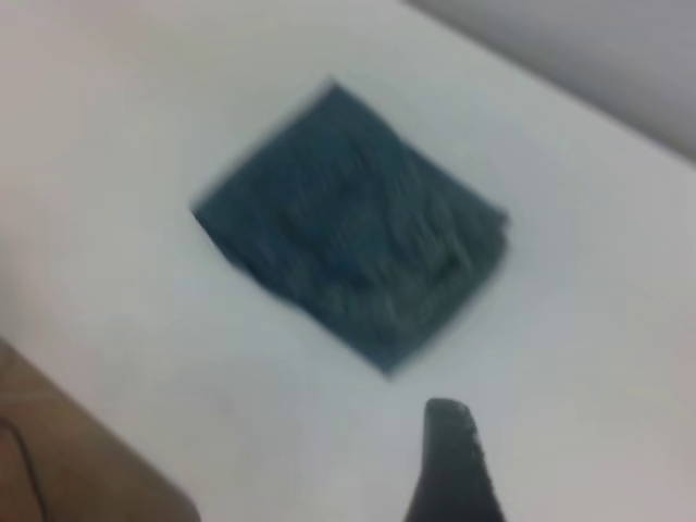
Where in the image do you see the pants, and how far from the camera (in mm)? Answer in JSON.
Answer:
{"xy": [349, 228], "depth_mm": 640}

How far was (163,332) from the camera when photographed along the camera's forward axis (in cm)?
62.2

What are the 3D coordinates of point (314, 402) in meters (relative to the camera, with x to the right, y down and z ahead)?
(-0.024, 0.122, 0.594)

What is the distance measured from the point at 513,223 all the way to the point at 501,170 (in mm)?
64

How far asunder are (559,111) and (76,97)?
1.735ft

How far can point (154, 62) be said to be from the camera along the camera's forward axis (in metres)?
0.76

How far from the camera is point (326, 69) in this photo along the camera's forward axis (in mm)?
750

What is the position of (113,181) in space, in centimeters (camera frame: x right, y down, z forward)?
(-23.7, -8.9, 69.2)

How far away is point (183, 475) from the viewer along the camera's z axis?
56.8cm

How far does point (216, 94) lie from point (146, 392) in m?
0.34

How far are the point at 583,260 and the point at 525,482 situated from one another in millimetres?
223

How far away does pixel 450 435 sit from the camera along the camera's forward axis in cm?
10.6

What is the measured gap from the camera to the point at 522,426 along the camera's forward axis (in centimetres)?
58.8

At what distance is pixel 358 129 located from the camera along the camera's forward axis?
68.3 cm

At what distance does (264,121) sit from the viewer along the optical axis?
72.1 centimetres
